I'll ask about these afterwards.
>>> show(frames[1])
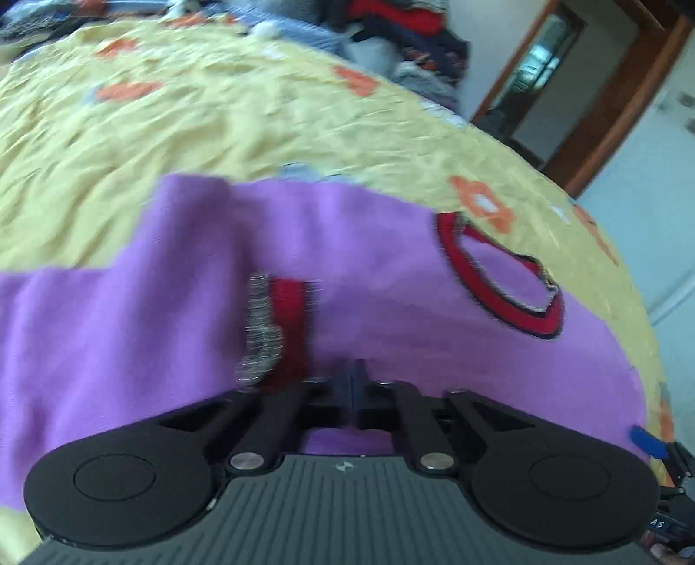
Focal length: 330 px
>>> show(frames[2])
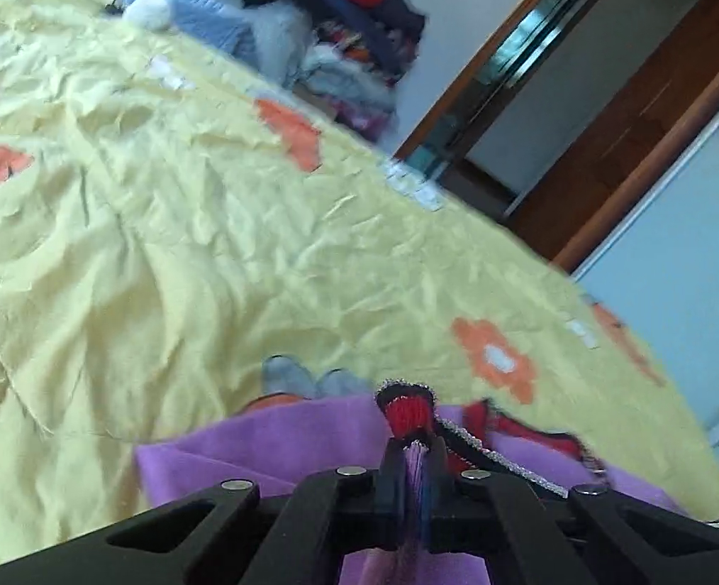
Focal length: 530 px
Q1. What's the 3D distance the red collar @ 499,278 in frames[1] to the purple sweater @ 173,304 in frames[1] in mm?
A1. They're about 262 millimeters apart.

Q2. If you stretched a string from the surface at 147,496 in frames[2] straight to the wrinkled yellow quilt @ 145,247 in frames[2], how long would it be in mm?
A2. Approximately 152 millimeters.

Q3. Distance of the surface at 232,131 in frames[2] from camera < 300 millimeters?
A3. nope

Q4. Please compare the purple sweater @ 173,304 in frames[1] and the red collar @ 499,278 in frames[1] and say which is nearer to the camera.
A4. Pretty sure it's the purple sweater.

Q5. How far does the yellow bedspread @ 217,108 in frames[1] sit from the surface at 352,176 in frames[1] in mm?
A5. I get 160 millimeters.

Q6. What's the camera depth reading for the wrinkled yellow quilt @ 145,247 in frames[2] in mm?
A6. Roughly 287 millimeters from the viewpoint.

